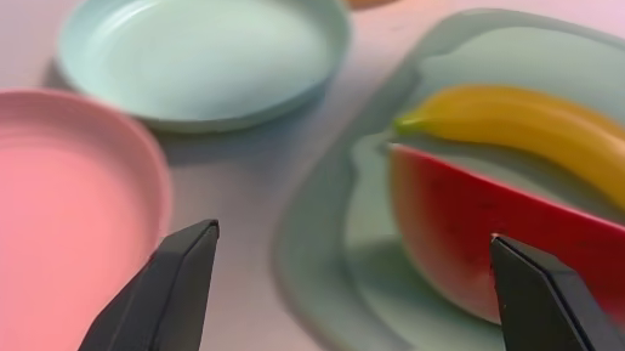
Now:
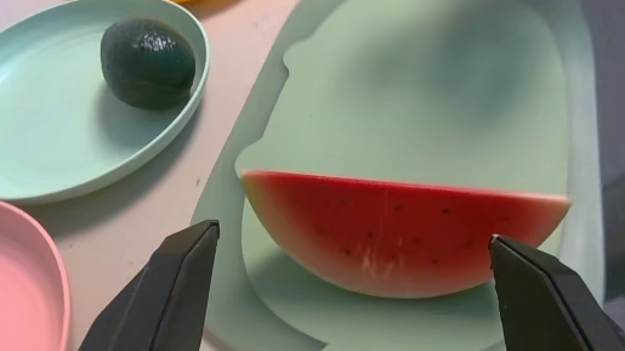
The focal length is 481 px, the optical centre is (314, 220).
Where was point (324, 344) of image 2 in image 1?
[412, 348]
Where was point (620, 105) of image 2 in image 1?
out of view
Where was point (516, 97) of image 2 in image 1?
out of view
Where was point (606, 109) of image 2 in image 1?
out of view
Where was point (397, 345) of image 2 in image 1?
out of view
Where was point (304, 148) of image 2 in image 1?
hidden
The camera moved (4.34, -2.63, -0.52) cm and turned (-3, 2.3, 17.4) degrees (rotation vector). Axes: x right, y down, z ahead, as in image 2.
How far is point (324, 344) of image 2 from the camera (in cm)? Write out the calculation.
Same point in image 1: (412, 348)
Lens distortion: small
Without the rotation = (412, 348) rotated by (3, -2.3, -17.4) degrees = (421, 289)
Disparity in x = 421 - 324 = 97 px
Pixels from centre = 421 - 314 = 107 px
Depth = (focal length × move right - pixels from centre × move ahead) / disparity = (481 × 4.34 - 107 × (-0.52)) / 97 = (2087.54 - (-55.64)) / 97 = 2143.18 / 97 = 22.1 cm
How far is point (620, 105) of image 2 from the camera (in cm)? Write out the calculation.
Same point in image 1: out of view, so can't triangulate
Estimated depth ≈ 118.3 cm
